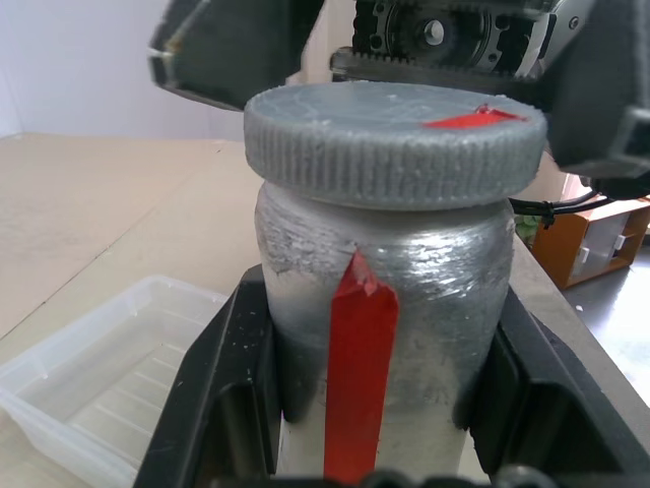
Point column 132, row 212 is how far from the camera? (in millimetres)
466 millimetres, roughly.
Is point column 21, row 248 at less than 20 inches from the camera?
yes
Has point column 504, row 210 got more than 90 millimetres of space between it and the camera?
no
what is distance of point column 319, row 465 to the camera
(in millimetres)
75 millimetres, roughly.
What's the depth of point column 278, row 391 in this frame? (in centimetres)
Looks like 7.4 centimetres.
